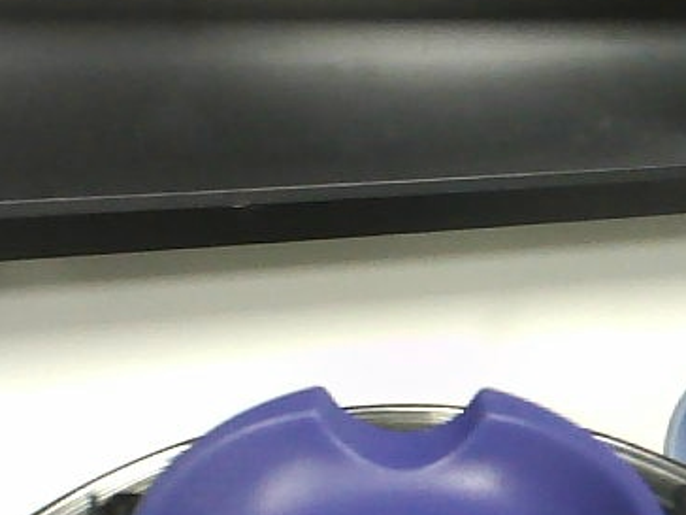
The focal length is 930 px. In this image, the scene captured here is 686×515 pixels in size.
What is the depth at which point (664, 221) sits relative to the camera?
1.588 feet

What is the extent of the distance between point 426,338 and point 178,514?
37.3cm

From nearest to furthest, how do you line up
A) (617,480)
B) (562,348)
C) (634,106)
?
1. (617,480)
2. (634,106)
3. (562,348)

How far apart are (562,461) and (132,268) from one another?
34.4 centimetres

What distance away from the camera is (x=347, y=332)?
453 millimetres

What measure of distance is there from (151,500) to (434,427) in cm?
3.3

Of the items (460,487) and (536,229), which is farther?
(536,229)

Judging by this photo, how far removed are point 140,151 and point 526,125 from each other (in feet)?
0.55

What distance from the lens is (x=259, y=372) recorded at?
44.4 cm

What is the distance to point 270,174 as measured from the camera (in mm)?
376

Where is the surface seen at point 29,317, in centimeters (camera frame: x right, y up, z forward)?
(-13.7, -2.7, 41.4)

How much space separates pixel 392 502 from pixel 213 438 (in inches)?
0.83

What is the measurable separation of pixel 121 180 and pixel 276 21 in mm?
94

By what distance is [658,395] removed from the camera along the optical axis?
1.648ft

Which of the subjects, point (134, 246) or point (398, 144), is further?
point (398, 144)

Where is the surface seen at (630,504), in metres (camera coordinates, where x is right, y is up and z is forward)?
(0.029, -0.025, 0.091)

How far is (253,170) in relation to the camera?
375 millimetres

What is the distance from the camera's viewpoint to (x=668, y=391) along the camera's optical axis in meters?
0.50

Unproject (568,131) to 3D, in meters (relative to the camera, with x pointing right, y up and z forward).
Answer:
(0.101, 0.056, 0.414)

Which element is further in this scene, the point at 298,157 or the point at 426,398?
the point at 426,398

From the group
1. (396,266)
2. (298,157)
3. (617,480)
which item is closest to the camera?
(617,480)

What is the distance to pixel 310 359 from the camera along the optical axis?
450 mm

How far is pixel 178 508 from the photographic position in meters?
0.10
